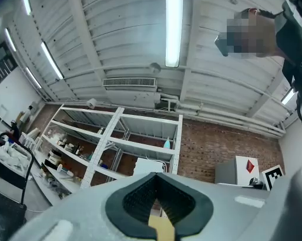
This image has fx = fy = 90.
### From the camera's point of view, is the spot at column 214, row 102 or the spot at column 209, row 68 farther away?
spot at column 214, row 102

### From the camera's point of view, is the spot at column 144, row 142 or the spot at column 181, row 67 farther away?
spot at column 144, row 142

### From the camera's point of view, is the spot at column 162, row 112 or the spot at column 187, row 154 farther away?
spot at column 162, row 112

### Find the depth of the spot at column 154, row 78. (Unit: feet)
5.3

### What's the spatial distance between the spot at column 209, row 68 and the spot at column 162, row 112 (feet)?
4.4

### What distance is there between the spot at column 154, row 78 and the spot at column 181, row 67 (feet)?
1.7

